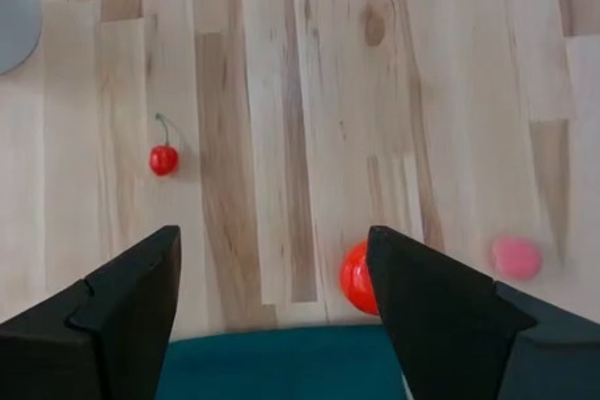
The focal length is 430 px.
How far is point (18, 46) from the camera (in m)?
0.358
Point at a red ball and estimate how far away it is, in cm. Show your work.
Pixel: (355, 282)
Opposite edges: (351, 250), (361, 310)
Apparent size = √((361 − 351)² + (310 − 250)²) = 61 px
Real size ≈ 4.4 cm
Depth = focal length × real size / apparent size = 430 × 4.4 / 61 = 31.0 cm
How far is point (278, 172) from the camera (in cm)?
35.3
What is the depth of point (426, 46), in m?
0.361
